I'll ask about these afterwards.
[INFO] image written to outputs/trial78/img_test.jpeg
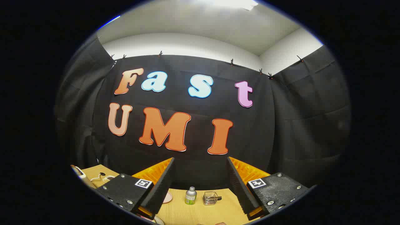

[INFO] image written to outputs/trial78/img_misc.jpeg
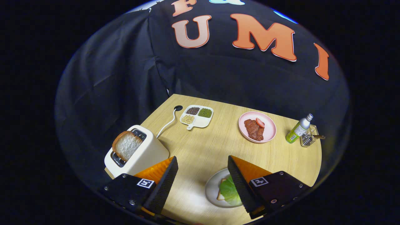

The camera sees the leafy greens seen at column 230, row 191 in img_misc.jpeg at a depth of 8.6 inches.
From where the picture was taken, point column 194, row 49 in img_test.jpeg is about 57.5 inches away.
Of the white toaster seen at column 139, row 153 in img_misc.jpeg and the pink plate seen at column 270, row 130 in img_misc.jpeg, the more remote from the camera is the pink plate.
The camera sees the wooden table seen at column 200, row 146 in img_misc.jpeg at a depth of 15.8 inches.
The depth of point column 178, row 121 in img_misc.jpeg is 20.7 inches.
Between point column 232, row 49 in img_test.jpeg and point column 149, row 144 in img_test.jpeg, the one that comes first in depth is point column 149, row 144 in img_test.jpeg.
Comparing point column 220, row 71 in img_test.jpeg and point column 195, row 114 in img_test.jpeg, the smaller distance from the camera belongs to point column 195, row 114 in img_test.jpeg.
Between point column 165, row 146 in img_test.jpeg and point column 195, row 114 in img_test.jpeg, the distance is 13.2 inches.
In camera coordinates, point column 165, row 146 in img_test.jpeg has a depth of 25.3 inches.
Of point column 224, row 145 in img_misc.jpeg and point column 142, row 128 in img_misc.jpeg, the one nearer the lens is point column 142, row 128 in img_misc.jpeg.
